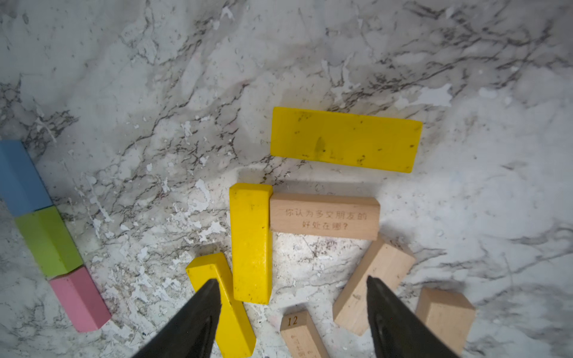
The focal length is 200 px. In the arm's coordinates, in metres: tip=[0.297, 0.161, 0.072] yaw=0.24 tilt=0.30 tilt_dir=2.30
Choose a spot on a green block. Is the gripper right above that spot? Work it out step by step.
Green block: pixel (52, 246)
Going straight down, the gripper lands at: (299, 237)
Offset right in the image ≈ -0.229 m
Offset up in the image ≈ -0.027 m
Image right, in the arm's axes = (cos(yaw), sin(yaw)) = (cos(0.24), sin(0.24)) = (0.971, 0.238)
Image up, in the arm's axes = (-sin(yaw), cos(yaw)) = (-0.238, 0.971)
Move = offset right × image right + offset up × image up = -0.229 × (0.971, 0.238) + (-0.027) × (-0.238, 0.971) = (-0.216, -0.081) m
Goal = tip + move = (0.297, 0.161) + (-0.216, -0.081) = (0.081, 0.080) m
Length of the move = √((-0.216)² + (-0.081)²) = 0.231 m
Lined up (within 0.02 m)? 0.231 ≥ 0.02, so no
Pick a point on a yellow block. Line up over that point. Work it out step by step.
Yellow block: pixel (339, 138)
Going straight down, the gripper lands at: (299, 237)
Offset right in the image ≈ 0.024 m
Offset up in the image ≈ 0.066 m
Image right, in the arm's axes = (cos(yaw), sin(yaw)) = (cos(0.24), sin(0.24)) = (0.971, 0.238)
Image up, in the arm's axes = (-sin(yaw), cos(yaw)) = (-0.238, 0.971)
Move = offset right × image right + offset up × image up = 0.024 × (0.971, 0.238) + 0.066 × (-0.238, 0.971) = (0.008, 0.070) m
Goal = tip + move = (0.297, 0.161) + (0.008, 0.070) = (0.305, 0.231) m
Length of the move = √(0.008² + 0.070²) = 0.070 m
Lined up to begin with (within 0.02 m)? 0.070 ≥ 0.02, so no
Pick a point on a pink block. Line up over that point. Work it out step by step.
Pink block: pixel (74, 288)
Going straight down, the gripper lands at: (299, 237)
Offset right in the image ≈ -0.217 m
Offset up in the image ≈ -0.068 m
Image right, in the arm's axes = (cos(yaw), sin(yaw)) = (cos(0.24), sin(0.24)) = (0.971, 0.238)
Image up, in the arm's axes = (-sin(yaw), cos(yaw)) = (-0.238, 0.971)
Move = offset right × image right + offset up × image up = -0.217 × (0.971, 0.238) + (-0.068) × (-0.238, 0.971) = (-0.195, -0.118) m
Goal = tip + move = (0.297, 0.161) + (-0.195, -0.118) = (0.102, 0.043) m
Length of the move = √((-0.195)² + (-0.118)²) = 0.228 m
Lined up to begin with (within 0.02 m)? 0.228 ≥ 0.02, so no
